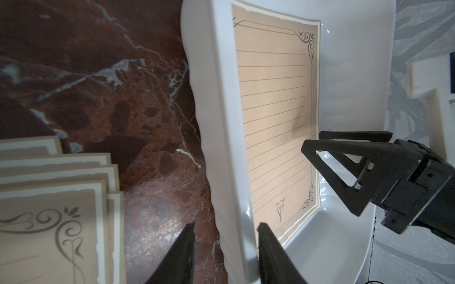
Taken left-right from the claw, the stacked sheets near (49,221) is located 4 in left.
